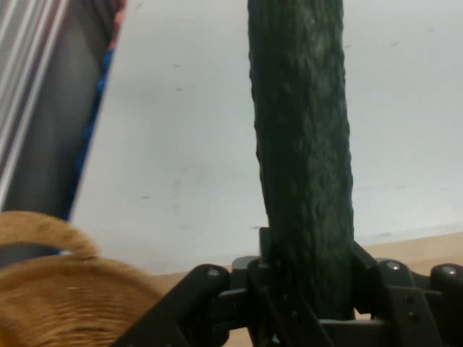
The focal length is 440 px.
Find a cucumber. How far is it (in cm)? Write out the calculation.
Location: (296, 54)
Edge pixels: (259, 161), (350, 156)
Apparent size = √((350 - 259)² + (161 - 156)²) = 91 px
Actual size ≈ 2.9 cm
Distance from the camera = focal length · actual size / apparent size = 440 · 2.9 / 91 = 14.0 cm
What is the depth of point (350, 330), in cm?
10.9
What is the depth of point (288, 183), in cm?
13.4
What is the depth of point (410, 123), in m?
0.459
